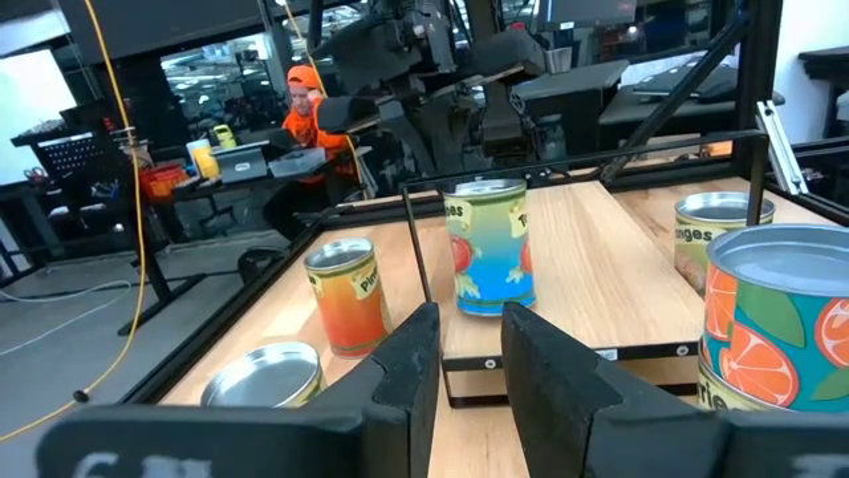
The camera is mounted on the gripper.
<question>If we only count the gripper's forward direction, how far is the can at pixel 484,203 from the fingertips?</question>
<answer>Looks like 0.208 m.</answer>
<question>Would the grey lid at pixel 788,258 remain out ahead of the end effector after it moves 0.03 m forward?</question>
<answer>yes</answer>
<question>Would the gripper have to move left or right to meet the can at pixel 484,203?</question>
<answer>right</answer>
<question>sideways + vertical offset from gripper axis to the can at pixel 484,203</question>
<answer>Move the gripper 0.030 m to the right and 0.024 m down.</answer>
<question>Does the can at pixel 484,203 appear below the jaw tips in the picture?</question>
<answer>No.</answer>
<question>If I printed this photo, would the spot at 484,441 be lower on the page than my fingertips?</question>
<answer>Yes.</answer>
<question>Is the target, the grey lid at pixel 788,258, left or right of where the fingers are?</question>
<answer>Right, no doubt.</answer>
